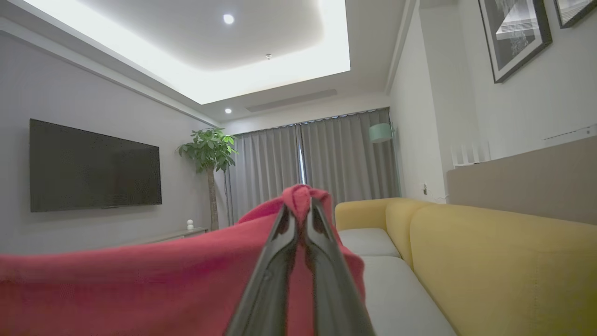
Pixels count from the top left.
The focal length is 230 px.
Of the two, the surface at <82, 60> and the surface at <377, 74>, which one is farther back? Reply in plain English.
the surface at <377, 74>
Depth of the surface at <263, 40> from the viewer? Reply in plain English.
8.2 feet, roughly.
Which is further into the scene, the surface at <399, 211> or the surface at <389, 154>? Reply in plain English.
The surface at <389, 154> is deeper.
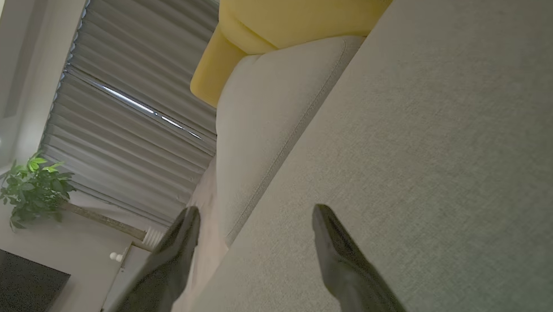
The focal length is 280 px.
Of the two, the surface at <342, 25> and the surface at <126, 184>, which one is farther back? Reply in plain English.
the surface at <126, 184>
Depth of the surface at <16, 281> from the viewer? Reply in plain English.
6.7 feet, roughly.
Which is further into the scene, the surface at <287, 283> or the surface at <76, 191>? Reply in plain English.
The surface at <76, 191> is deeper.
